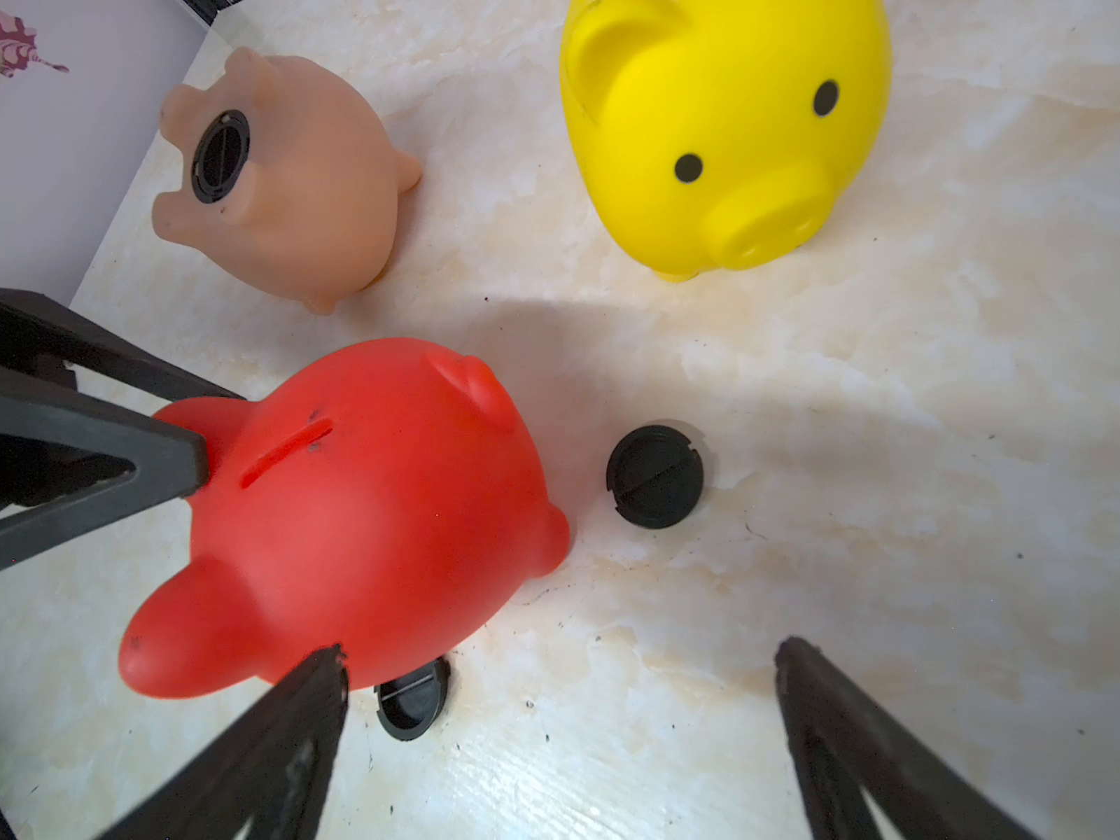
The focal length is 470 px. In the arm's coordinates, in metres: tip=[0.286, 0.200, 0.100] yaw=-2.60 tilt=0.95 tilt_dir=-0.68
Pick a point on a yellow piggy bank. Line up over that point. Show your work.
Yellow piggy bank: pixel (726, 123)
Spot straight below the gripper: (665, 651)
Gap right in the image ~ 0.047 m
Gap up in the image ~ 0.125 m
Image right, in the arm's axes = (cos(yaw), sin(yaw)) = (cos(-2.60), sin(-2.60)) = (-0.857, -0.516)
Image up, in the arm's axes = (-sin(yaw), cos(yaw)) = (0.516, -0.857)
Move = gap right * image right + gap up * image up = 0.047 * (-0.857, -0.516) + 0.125 * (0.516, -0.857) = (0.024, -0.131) m
Goal = tip + move = (0.286, 0.200) + (0.024, -0.131) = (0.310, 0.069) m
Length of the move = sqrt(0.024**2 + (-0.131)**2) = 0.133 m
Lined up before moving (within 0.02 m)? 0.133 >= 0.02, so no
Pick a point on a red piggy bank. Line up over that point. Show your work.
Red piggy bank: pixel (369, 509)
Spot straight below the gripper: (665, 651)
Gap right in the image ~ -0.051 m
Gap up in the image ~ 0.033 m
Image right, in the arm's axes = (cos(yaw), sin(yaw)) = (cos(-2.60), sin(-2.60)) = (-0.857, -0.516)
Image up, in the arm's axes = (-sin(yaw), cos(yaw)) = (0.516, -0.857)
Move = gap right * image right + gap up * image up = -0.051 * (-0.857, -0.516) + 0.033 * (0.516, -0.857) = (0.061, -0.002) m
Goal = tip + move = (0.286, 0.200) + (0.061, -0.002) = (0.347, 0.198) m
Length of the move = sqrt(0.061**2 + (-0.002)**2) = 0.061 m
Lined up before moving (within 0.02 m)? 0.061 >= 0.02, so no
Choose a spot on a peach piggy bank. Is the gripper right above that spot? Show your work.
Peach piggy bank: pixel (281, 176)
Spot straight below the gripper: (665, 651)
Gap right in the image ~ -0.140 m
Gap up in the image ~ 0.182 m
Image right, in the arm's axes = (cos(yaw), sin(yaw)) = (cos(-2.60), sin(-2.60)) = (-0.857, -0.516)
Image up, in the arm's axes = (-sin(yaw), cos(yaw)) = (0.516, -0.857)
Move = gap right * image right + gap up * image up = -0.140 * (-0.857, -0.516) + 0.182 * (0.516, -0.857) = (0.214, -0.084) m
Goal = tip + move = (0.286, 0.200) + (0.214, -0.084) = (0.500, 0.116) m
Length of the move = sqrt(0.214**2 + (-0.084)**2) = 0.230 m
Lined up (within 0.02 m)? 0.230 >= 0.02, so no
